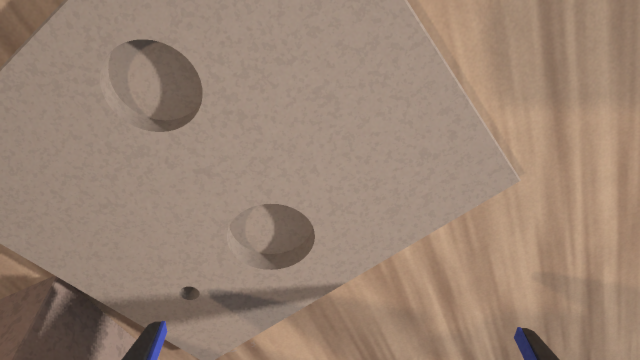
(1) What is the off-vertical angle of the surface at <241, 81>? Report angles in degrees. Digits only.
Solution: 90
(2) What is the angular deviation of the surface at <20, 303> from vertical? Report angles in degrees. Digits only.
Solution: 0
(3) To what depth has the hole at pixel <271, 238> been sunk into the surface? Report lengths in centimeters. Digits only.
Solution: 0.7
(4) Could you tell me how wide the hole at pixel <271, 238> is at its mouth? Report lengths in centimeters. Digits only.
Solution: 2.5
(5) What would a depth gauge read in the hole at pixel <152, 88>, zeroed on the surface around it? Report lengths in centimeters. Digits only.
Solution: 0.6
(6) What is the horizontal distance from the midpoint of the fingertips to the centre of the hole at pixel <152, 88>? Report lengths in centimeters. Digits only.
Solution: 7.4
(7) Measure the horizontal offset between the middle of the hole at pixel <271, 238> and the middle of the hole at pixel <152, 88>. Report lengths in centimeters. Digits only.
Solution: 5.2
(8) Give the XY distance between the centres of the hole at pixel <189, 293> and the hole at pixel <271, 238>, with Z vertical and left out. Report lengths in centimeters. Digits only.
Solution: 3.3
